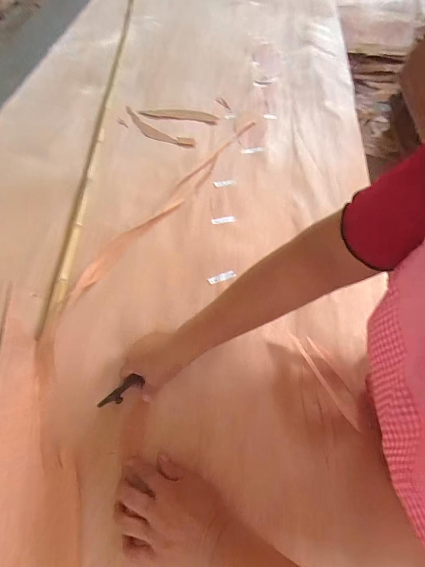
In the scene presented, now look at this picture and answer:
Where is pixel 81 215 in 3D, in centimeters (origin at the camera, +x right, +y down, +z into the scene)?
(-26.4, -13.6, 61.8)

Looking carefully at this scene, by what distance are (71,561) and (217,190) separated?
0.62 metres

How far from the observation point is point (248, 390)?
44.7cm

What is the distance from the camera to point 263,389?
447mm

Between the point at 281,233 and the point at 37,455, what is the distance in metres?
0.53

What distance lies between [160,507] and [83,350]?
23.9 centimetres

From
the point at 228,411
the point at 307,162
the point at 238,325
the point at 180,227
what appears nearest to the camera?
the point at 238,325

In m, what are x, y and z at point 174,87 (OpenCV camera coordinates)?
(-0.106, -0.545, 0.856)

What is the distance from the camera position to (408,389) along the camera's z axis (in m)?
0.23

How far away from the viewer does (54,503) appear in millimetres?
380

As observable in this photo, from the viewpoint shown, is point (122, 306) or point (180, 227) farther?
point (180, 227)

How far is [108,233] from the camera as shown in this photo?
596 mm

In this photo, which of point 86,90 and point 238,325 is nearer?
point 238,325

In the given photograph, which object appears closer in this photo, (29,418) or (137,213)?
(29,418)

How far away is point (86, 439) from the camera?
16.46 inches

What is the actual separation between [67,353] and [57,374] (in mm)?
33

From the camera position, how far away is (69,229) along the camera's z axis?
0.61 metres

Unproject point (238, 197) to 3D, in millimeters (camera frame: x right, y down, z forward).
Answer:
(54, -180, 642)

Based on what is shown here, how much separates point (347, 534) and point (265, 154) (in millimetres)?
685

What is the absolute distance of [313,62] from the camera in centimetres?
93.0

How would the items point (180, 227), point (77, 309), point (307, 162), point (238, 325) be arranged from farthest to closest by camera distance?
point (307, 162) > point (180, 227) > point (77, 309) > point (238, 325)

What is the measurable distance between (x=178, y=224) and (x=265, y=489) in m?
0.45

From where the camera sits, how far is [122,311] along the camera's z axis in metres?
0.50
